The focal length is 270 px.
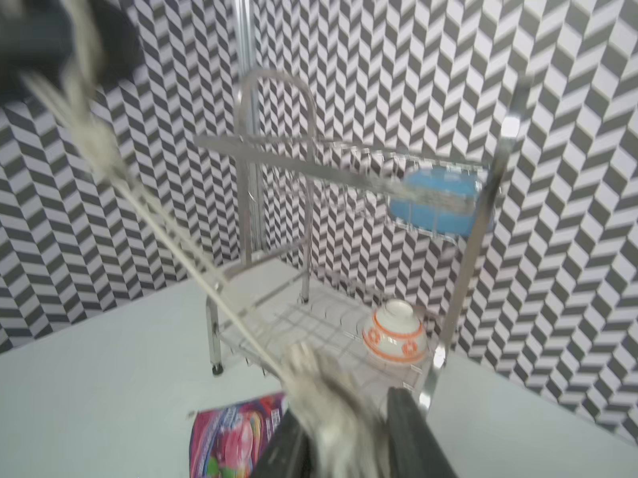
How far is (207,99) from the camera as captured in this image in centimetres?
62.6

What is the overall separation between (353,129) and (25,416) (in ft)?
2.149

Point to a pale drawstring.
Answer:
[179,249]

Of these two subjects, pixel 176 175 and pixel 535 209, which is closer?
pixel 535 209

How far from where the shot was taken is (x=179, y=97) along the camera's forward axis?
1.902 feet

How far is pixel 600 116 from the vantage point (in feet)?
1.060

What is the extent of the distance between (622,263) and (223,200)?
2.566 ft

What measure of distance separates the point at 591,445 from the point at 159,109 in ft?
3.018

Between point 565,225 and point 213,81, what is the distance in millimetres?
712

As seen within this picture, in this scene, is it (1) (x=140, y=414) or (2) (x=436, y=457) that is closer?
(2) (x=436, y=457)

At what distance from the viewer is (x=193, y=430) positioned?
353mm

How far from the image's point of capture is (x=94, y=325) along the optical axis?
20.44 inches

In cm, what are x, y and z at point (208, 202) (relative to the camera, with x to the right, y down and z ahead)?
(-28.3, -8.6, 70.5)

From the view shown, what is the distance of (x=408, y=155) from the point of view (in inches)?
17.82

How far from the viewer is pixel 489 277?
0.452 meters

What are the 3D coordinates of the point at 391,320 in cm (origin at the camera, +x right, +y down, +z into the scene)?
(11.9, 12.3, 42.5)

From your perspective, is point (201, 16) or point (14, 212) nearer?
point (14, 212)

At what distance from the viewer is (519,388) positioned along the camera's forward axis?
45.5 cm
